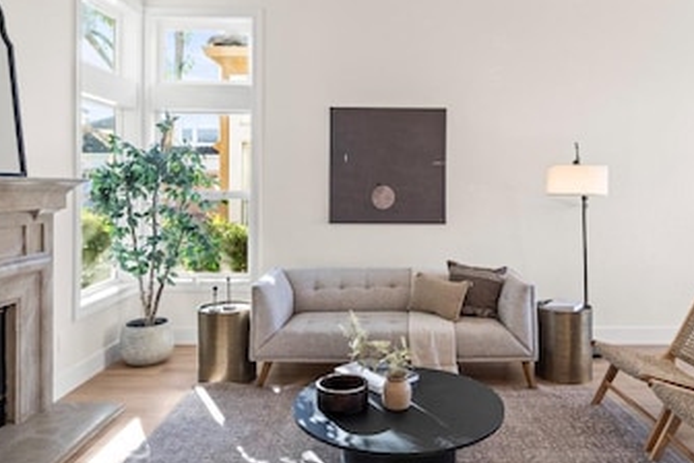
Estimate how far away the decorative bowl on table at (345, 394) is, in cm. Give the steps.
Endpoints: (315, 394), (368, 394)
True size: about 24.3 cm
Apparent size = 368 - 315 = 53 px
Focal length: about 540 px
Depth = focal length * true size / apparent size = 540 * 24.3 / 53 = 247.6 cm
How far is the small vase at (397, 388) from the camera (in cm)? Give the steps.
Endpoints: (398, 370), (398, 412)
True size: about 19.3 cm
Apparent size = 412 - 370 = 42 px
Depth = focal length * true size / apparent size = 540 * 19.3 / 42 = 248.1 cm
